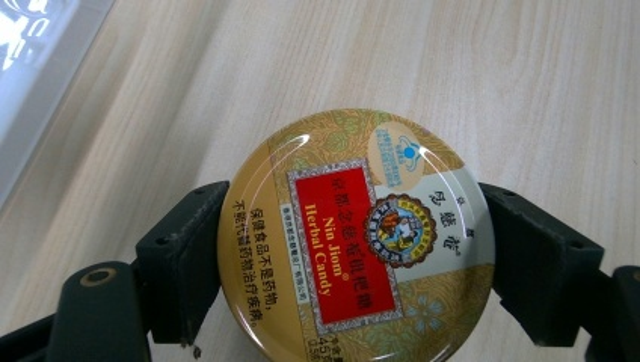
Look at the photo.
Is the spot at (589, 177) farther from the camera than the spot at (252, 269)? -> Yes.
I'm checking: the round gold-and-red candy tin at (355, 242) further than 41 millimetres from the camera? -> Yes.
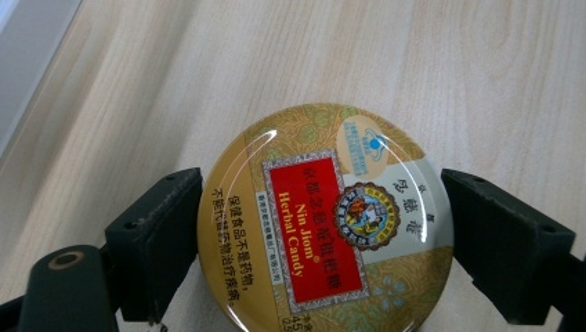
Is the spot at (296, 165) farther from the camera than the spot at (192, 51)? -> No.
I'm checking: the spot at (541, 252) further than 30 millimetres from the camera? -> Yes.
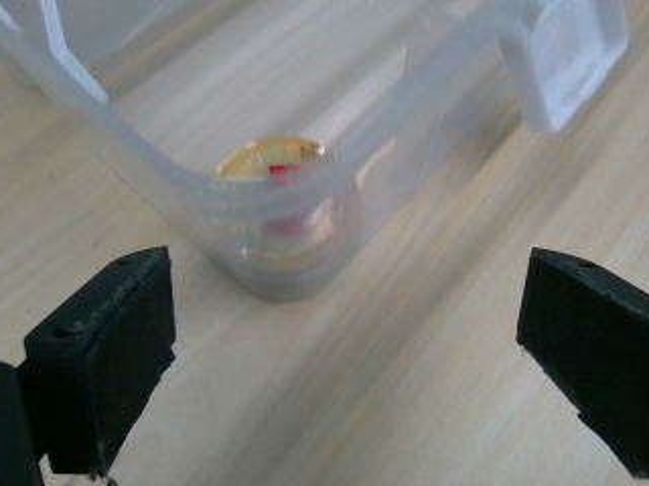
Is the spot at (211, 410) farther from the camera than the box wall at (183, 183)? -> Yes.
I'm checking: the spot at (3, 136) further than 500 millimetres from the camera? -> No.
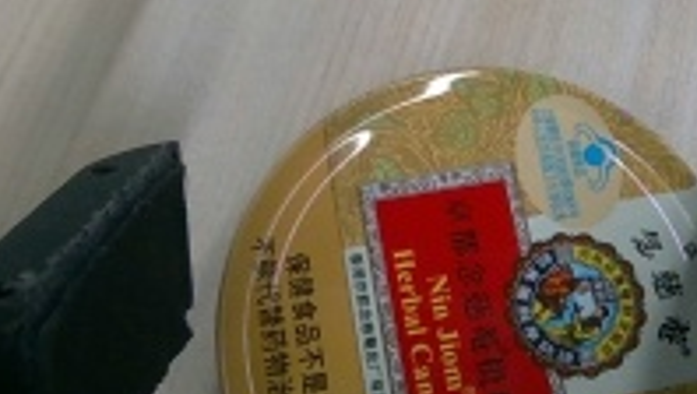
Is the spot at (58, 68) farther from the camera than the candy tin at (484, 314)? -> Yes.
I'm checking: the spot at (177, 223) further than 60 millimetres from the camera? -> Yes.
